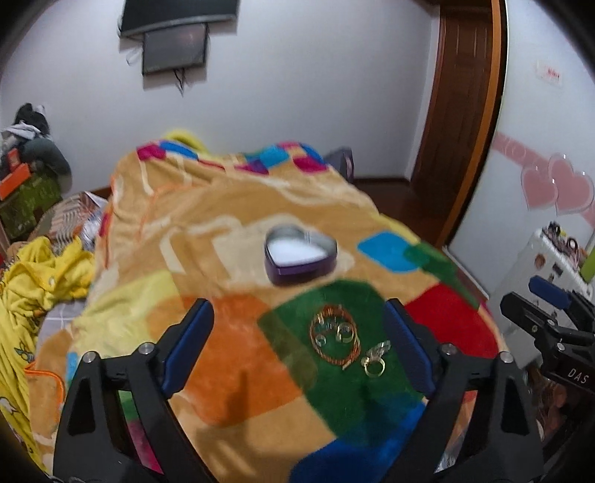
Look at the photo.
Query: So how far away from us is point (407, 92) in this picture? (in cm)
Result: Estimated at 154.0 cm.
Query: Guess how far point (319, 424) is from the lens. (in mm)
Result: Point (319, 424) sits about 139 mm away.
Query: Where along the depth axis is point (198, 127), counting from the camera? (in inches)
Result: Somewhere near 48.7 in.
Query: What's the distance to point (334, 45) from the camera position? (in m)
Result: I'd estimate 1.146 m.
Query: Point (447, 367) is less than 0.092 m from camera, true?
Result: yes
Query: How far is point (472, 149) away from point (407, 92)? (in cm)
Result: It's about 75.6 cm.
